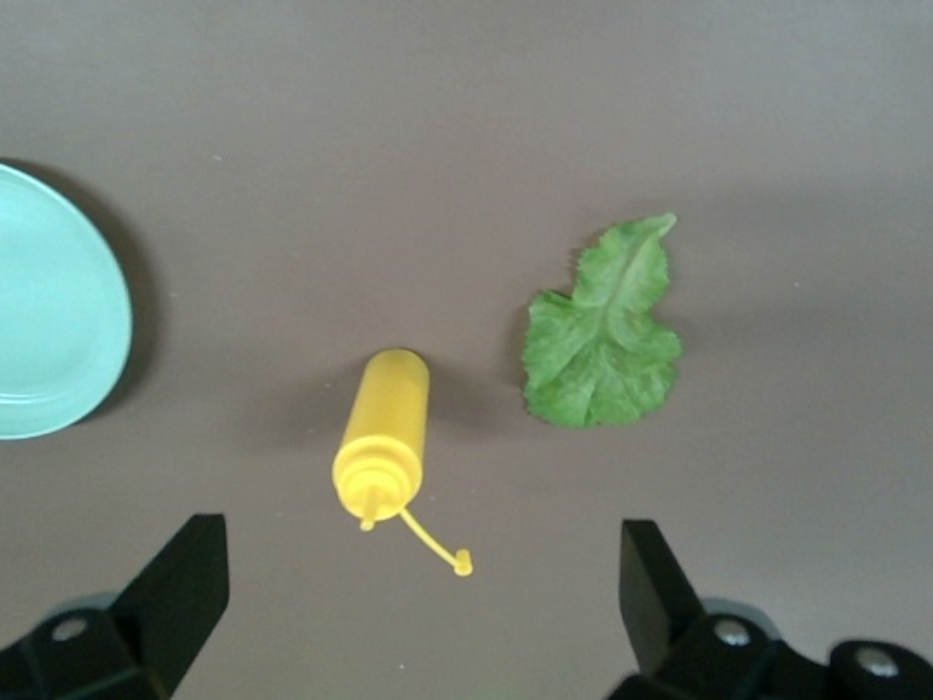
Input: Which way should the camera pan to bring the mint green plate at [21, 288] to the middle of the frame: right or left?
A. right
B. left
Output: B
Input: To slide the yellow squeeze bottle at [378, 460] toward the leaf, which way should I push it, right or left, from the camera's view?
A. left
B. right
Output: B
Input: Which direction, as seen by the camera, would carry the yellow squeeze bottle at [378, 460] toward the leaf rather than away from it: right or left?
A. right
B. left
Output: A
